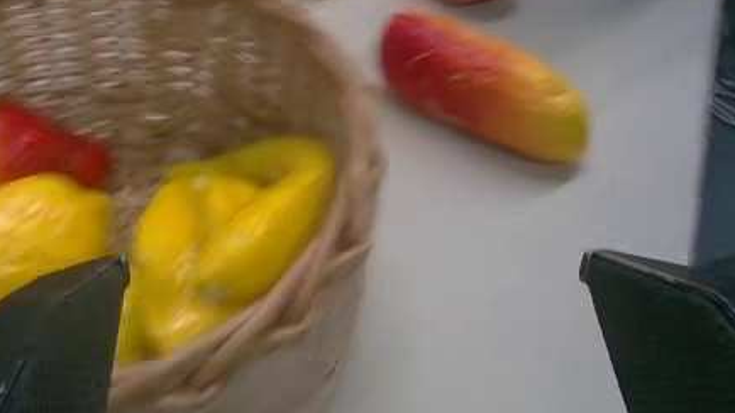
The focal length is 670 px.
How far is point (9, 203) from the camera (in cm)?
25.0
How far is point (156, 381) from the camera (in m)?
0.15
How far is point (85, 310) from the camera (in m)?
0.09
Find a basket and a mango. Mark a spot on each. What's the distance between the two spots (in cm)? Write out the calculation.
Basket: at (151, 51), depth ≈ 28.5 cm
Mango: at (447, 68), depth ≈ 32.3 cm
Gap in the image plane ≈ 13.6 cm
Depth gap = 32.3 - 28.5 = 3.8 cm
Distance = √(gap in the image plane² + depth gap²) = √(13.6² + 3.8²) = 14.1 cm
